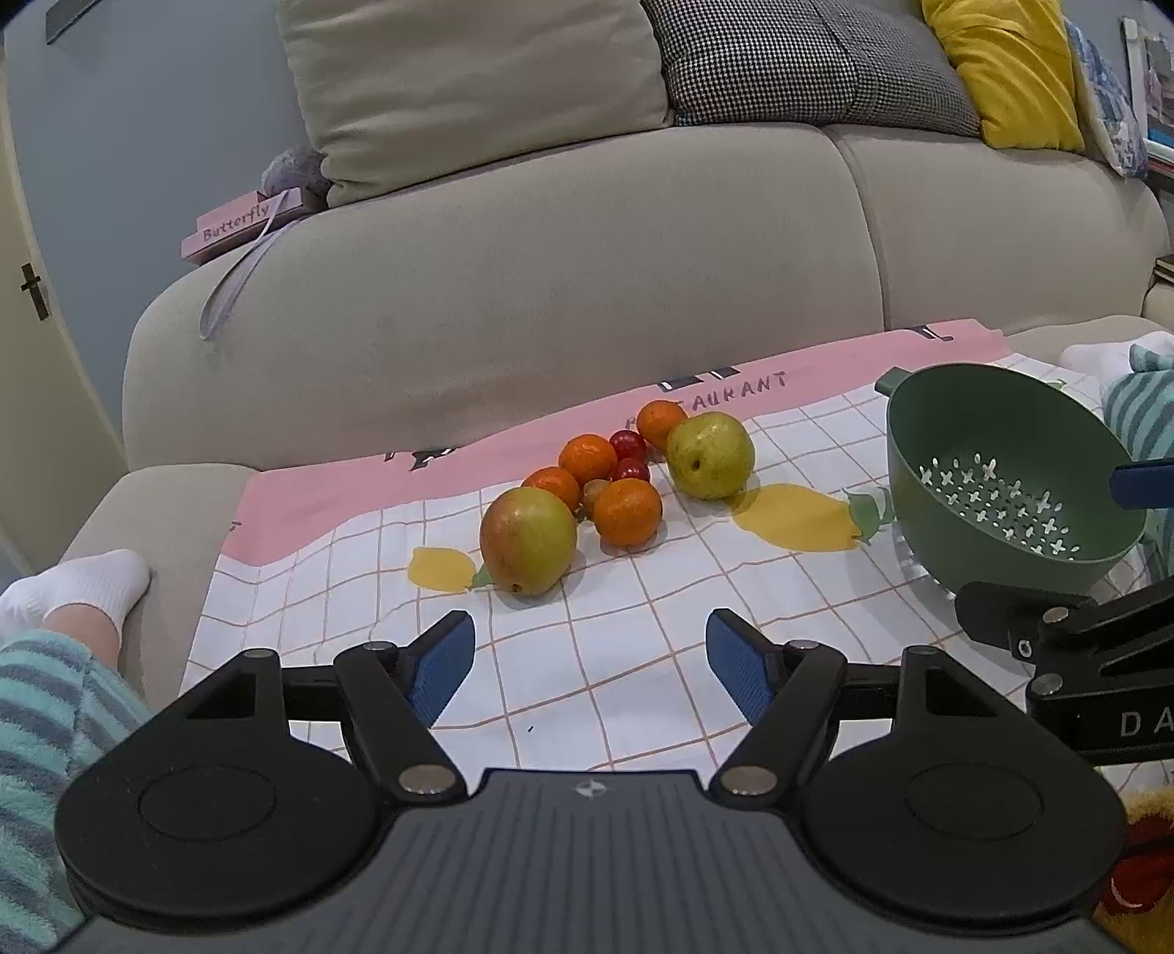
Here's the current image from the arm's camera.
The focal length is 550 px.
Q1. is the green pear at column 710, row 453 thinner than 15 centimeters across
(A) Yes
(B) No
A1. (A)

Q2. Distance from the pink box at column 243, row 224 to the red-green pear at column 527, row 540?
(A) 92.7 centimeters
(B) 56.2 centimeters
(C) 153.0 centimeters
(D) 34.1 centimeters
A2. (B)

Q3. Along the viewing direction, how far away is the green colander at column 1006, row 478?
(A) 20.6 centimeters
(B) 54.6 centimeters
(C) 33.6 centimeters
(D) 88.7 centimeters
A3. (C)

Q4. Please identify which of the red-green pear at column 527, row 540 and the pink box at column 243, row 224 is nearest the camera.
(A) the pink box
(B) the red-green pear
A4. (B)

Q5. From the camera's point of view, which is nearer: the green pear at column 710, row 453 or the checked cloth at column 624, row 661?
(A) the checked cloth
(B) the green pear
A5. (A)

